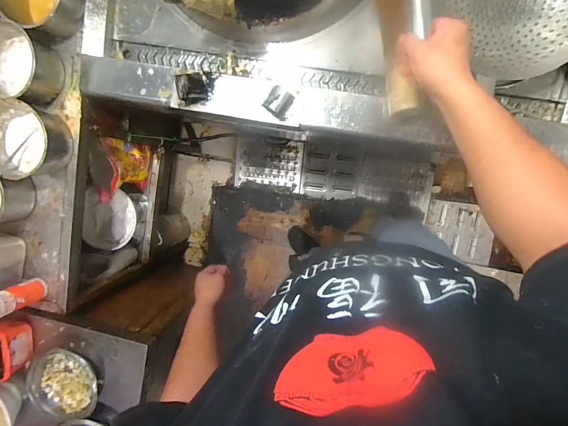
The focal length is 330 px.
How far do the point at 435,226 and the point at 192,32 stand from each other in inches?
47.29

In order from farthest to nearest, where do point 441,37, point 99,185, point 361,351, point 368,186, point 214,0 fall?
1. point 368,186
2. point 99,185
3. point 214,0
4. point 441,37
5. point 361,351

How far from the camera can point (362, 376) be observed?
271mm

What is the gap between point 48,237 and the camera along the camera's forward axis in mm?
784

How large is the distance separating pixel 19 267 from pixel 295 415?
837mm

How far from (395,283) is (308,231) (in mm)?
1137

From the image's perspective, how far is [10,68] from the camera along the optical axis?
724 millimetres

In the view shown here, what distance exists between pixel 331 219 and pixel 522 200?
114.7 centimetres

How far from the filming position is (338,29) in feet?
2.33

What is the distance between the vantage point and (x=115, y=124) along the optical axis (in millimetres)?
903

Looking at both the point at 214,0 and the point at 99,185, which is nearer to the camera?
the point at 214,0

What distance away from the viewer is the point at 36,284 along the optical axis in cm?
76.7

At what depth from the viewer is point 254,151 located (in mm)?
1464

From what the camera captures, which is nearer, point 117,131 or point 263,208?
point 117,131

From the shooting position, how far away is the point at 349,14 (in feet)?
2.31

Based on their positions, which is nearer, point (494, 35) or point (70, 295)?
point (494, 35)

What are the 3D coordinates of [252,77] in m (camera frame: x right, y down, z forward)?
(-0.067, -0.288, 0.709)

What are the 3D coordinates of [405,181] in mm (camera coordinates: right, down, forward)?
(511, -131, 1412)

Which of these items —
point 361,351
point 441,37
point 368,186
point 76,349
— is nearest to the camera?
point 361,351

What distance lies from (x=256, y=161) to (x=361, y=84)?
831mm

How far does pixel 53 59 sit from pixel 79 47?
66 mm

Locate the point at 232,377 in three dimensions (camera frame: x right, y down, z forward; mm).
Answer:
(-51, 162, 323)

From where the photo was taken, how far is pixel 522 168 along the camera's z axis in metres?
0.36
